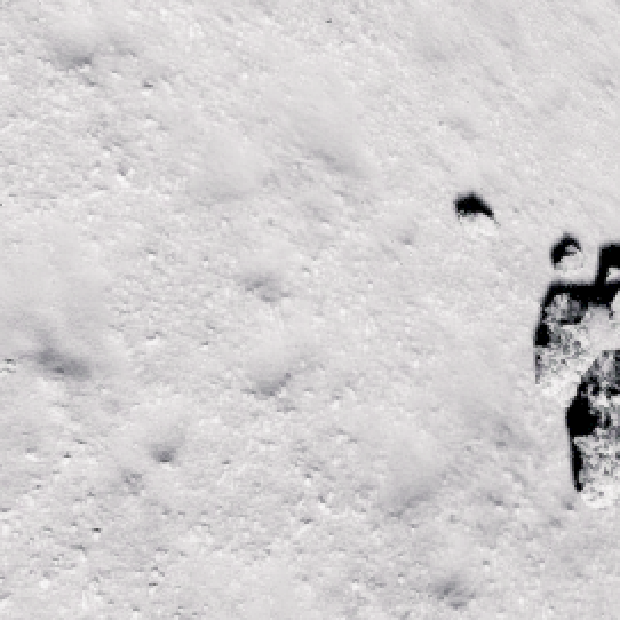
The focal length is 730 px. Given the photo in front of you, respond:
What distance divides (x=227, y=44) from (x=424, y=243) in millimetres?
3704

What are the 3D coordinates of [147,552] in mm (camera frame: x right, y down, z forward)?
(-1552, 2210, 7347)

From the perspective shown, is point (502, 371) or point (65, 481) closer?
point (65, 481)

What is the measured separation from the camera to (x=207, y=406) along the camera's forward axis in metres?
7.89

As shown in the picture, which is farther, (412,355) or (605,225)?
(605,225)

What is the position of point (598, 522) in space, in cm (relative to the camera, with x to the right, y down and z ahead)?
(390, 277, 1077)

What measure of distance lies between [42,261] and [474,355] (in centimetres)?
573

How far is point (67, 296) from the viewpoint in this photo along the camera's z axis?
722 cm

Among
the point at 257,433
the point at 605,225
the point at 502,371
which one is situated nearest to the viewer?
the point at 257,433

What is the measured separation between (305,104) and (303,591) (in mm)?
5571

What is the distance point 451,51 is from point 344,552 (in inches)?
278

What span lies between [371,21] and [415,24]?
0.82m

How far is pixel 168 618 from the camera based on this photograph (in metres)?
7.36

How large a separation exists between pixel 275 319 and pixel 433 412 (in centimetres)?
247

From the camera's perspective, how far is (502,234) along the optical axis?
1073cm

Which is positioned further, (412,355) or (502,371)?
(502,371)

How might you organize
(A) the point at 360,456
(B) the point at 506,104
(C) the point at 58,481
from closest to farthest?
(C) the point at 58,481 → (A) the point at 360,456 → (B) the point at 506,104

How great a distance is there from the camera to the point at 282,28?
9.04m

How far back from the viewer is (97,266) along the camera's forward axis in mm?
7416

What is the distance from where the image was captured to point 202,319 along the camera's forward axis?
7.98 m

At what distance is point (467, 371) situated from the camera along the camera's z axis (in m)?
9.95

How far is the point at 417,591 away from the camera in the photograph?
898 centimetres

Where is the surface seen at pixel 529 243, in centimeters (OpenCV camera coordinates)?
(325, -106, 1100)
